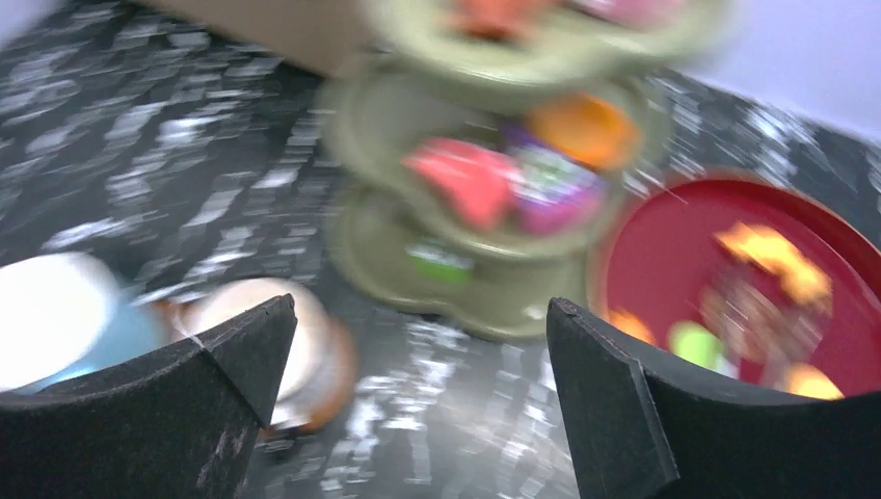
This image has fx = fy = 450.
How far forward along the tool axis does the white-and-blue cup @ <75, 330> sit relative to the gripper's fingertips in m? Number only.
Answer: 0.056
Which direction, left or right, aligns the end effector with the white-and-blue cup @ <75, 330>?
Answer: left
